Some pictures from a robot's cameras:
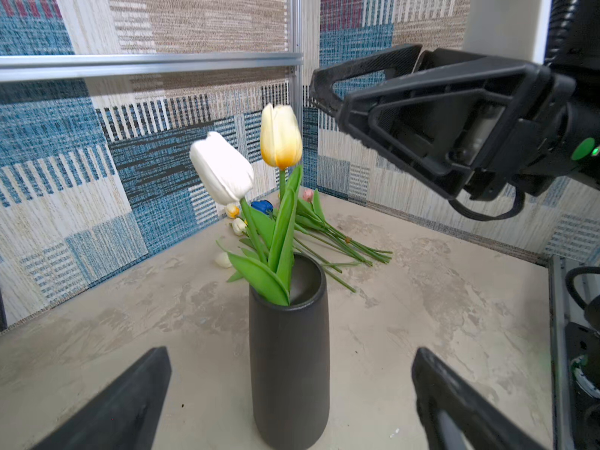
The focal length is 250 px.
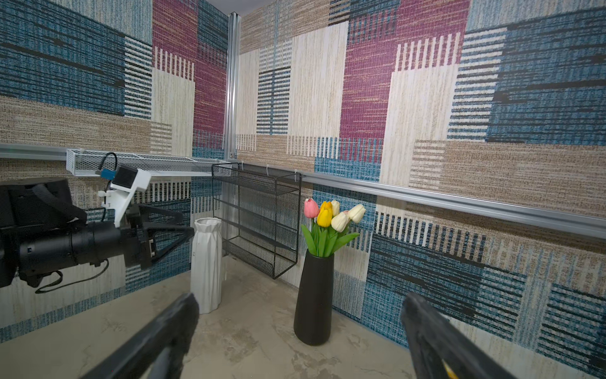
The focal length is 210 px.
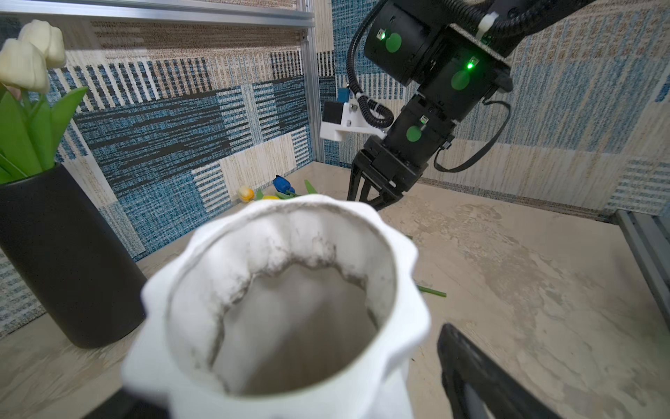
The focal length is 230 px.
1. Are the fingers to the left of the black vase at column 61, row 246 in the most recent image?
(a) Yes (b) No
(b)
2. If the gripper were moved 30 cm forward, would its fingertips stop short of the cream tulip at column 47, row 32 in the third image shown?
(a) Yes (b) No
(b)
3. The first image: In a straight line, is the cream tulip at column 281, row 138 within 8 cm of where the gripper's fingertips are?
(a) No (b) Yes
(a)
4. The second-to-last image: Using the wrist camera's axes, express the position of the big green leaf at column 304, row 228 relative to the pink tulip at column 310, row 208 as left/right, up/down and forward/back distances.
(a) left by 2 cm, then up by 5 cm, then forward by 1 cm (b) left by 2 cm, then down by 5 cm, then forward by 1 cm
(b)
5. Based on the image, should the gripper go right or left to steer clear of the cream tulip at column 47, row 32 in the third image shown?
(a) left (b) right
(b)
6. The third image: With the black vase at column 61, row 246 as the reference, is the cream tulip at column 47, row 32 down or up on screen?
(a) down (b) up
(b)
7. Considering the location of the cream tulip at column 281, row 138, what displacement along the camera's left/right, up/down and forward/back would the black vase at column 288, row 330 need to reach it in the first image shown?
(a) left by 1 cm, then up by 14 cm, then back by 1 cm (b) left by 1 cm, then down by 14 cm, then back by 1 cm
(a)
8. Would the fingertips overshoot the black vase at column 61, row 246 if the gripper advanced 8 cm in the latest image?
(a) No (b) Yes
(a)
